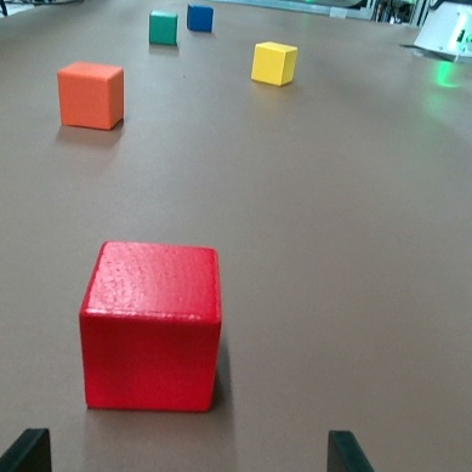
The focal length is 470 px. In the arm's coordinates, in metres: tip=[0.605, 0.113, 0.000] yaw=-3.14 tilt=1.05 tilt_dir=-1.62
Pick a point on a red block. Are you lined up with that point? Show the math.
Red block: at (149, 318)
Where the gripper would land if lowered straight down: (189, 460)
Error right in the picture ≈ -0.017 m
Error up in the picture ≈ 0.026 m
Picture right, in the arm's axes = (cos(yaw), sin(yaw)) = (cos(-3.14), sin(-3.14)) = (-1.000, -0.002)
Picture up, in the arm's axes = (-sin(yaw), cos(yaw)) = (0.002, -1.000)
Move = error right × picture right + error up × picture up = -0.017 × (-1.000, -0.002) + 0.026 × (0.002, -1.000) = (0.017, -0.026) m
Goal = tip + move = (0.605, 0.113) + (0.017, -0.026) = (0.622, 0.087) m
Length of the move = √(0.017² + (-0.026)²) = 0.031 m
Lined up (within 0.02 m)? 0.031 ≥ 0.02, so no
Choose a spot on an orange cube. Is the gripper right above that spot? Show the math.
Orange cube: at (90, 87)
Where the gripper would land if lowered straight down: (189, 460)
Error right in the picture ≈ -0.107 m
Error up in the picture ≈ 0.348 m
Picture right, in the arm's axes = (cos(yaw), sin(yaw)) = (cos(-3.14), sin(-3.14)) = (-1.000, -0.002)
Picture up, in the arm's axes = (-sin(yaw), cos(yaw)) = (0.002, -1.000)
Move = error right × picture right + error up × picture up = -0.107 × (-1.000, -0.002) + 0.348 × (0.002, -1.000) = (0.108, -0.348) m
Goal = tip + move = (0.605, 0.113) + (0.108, -0.348) = (0.713, -0.235) m
Length of the move = √(0.108² + (-0.348)²) = 0.364 m
Lined up (within 0.02 m)? 0.364 ≥ 0.02, so no
